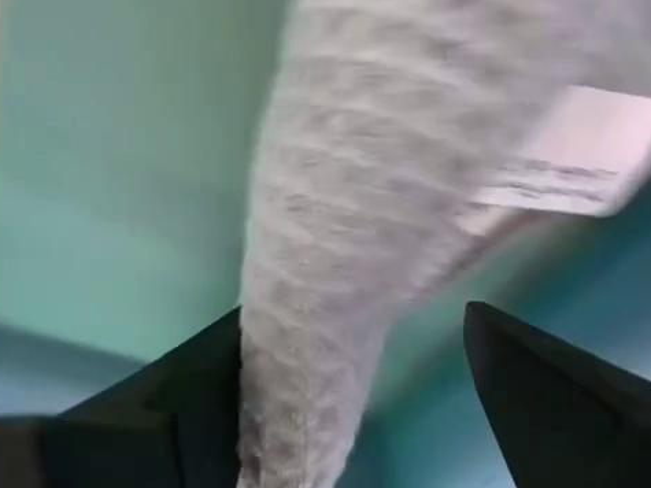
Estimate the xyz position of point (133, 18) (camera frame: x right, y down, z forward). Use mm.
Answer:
(-45, -53, 105)

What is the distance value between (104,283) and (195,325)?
3.5 centimetres

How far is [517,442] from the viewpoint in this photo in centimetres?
7.9

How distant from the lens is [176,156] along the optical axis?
128mm

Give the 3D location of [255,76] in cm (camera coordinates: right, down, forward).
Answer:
(-1.8, -4.3, 11.4)

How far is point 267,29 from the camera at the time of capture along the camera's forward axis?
10.7 cm

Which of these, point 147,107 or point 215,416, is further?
point 147,107

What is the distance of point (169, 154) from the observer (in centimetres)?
12.7

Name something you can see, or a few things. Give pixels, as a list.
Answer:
- rolled grey towel [346, 272]

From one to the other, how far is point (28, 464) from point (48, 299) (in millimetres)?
145

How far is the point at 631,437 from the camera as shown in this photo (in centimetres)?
5.3

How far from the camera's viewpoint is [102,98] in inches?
4.57

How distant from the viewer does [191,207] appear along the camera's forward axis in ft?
0.456

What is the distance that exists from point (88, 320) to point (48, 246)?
3.5 centimetres

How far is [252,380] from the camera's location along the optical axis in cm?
8.3

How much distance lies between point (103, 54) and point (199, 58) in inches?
0.91

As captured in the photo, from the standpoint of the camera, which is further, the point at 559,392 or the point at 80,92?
the point at 80,92

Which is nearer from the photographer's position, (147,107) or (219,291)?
(147,107)
